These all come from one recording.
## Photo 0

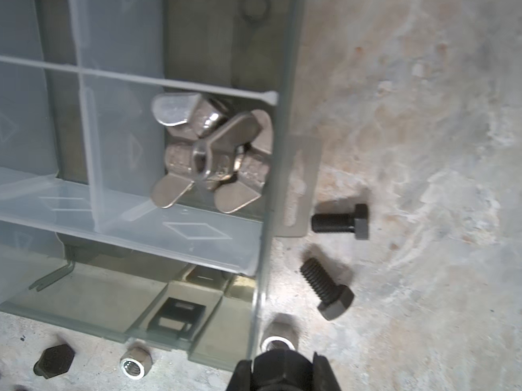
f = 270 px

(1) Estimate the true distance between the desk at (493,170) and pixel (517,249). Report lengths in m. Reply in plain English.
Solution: In the real scene, the desk at (493,170) and pixel (517,249) are separated by 0.047 m, point to point.
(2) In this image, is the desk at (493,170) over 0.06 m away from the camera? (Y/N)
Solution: Y
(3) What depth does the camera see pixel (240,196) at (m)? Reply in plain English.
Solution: From where the picture was taken, pixel (240,196) is about 0.149 m away.
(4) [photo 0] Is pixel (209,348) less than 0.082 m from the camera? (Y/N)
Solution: N
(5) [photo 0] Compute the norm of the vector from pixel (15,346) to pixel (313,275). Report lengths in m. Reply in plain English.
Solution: The distance from pixel (15,346) to pixel (313,275) is 0.286 m.
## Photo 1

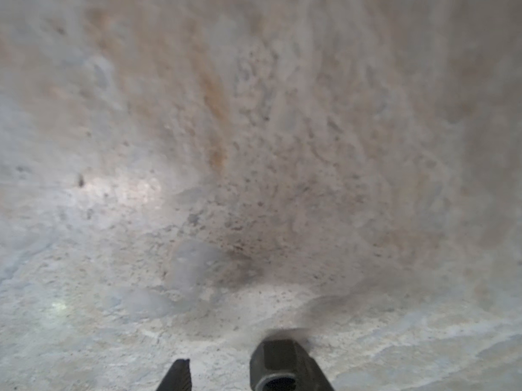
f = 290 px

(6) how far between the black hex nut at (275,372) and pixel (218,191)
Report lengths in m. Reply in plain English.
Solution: distance from the black hex nut at (275,372) to pixel (218,191) is roughly 0.064 m
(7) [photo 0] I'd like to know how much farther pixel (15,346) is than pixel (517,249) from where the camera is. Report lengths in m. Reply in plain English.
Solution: From the camera, pixel (15,346) is more distant than pixel (517,249) by 0.115 m.
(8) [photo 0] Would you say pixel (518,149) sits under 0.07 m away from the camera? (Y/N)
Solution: N
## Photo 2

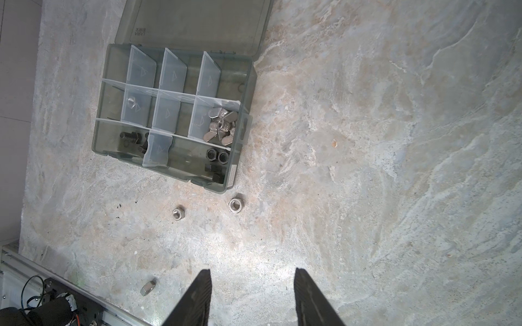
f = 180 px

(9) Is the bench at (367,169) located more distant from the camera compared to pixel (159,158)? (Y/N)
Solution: N
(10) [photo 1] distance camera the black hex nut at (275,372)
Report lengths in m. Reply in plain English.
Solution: The camera is separated from the black hex nut at (275,372) by 0.096 m.
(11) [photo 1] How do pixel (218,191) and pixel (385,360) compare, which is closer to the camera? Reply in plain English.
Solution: The nearer to the camera, of pixel (218,191) and pixel (385,360), is pixel (218,191).
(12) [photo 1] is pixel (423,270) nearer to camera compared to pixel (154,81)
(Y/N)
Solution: N
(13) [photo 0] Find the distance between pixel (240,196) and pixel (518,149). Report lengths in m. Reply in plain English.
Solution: The direct distance between pixel (240,196) and pixel (518,149) works out to 0.145 m.
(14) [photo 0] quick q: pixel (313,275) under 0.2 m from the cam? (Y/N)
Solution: Y
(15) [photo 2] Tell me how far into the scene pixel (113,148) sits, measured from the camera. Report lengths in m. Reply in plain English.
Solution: Pixel (113,148) sits 0.395 m from the camera.
